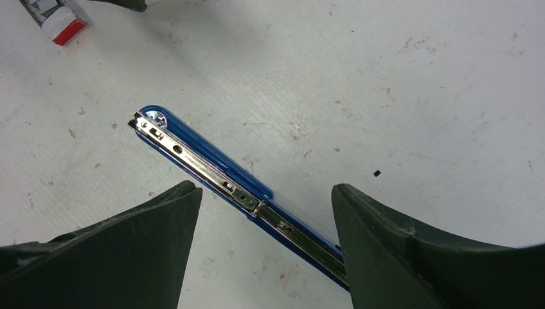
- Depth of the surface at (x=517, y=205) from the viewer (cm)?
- 25.6 centimetres
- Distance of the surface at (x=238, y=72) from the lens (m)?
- 0.272 metres
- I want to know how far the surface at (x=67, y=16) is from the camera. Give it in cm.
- 26.5 centimetres
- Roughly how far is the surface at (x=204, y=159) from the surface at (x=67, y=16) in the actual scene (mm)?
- 195 millimetres
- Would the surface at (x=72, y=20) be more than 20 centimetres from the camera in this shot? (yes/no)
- Yes
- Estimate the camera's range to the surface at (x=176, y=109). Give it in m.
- 0.274 metres
